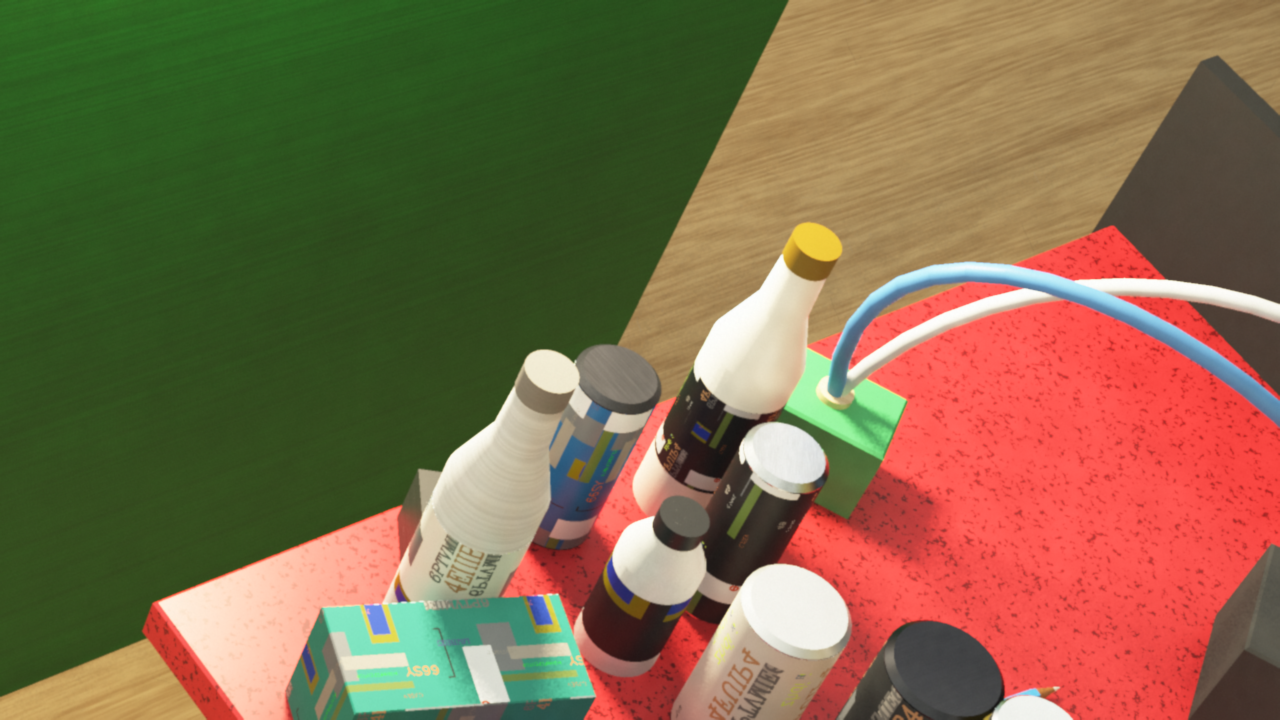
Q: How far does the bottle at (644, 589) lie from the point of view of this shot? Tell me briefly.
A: About 1.67 m from the camera.
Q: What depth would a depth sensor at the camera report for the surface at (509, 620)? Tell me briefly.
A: I'd say 1.62 m.
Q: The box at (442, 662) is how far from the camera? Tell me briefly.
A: Its depth is about 1.58 m.
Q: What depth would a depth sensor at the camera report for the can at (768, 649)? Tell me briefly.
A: It's about 1.62 m away.
